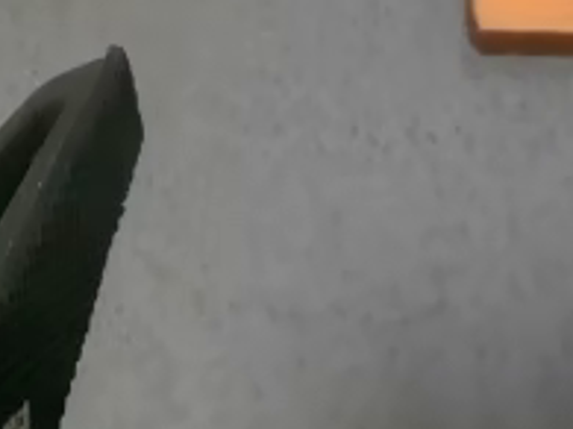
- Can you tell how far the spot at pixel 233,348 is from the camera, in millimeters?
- ~411 millimeters
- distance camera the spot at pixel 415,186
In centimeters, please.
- ~44.0 centimeters
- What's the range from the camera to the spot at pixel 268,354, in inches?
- ~16.0 inches
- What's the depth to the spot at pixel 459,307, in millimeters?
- ~408 millimeters
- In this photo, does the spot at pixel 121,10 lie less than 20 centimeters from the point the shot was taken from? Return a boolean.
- false
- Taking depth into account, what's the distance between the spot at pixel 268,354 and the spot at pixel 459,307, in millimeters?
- ~83 millimeters
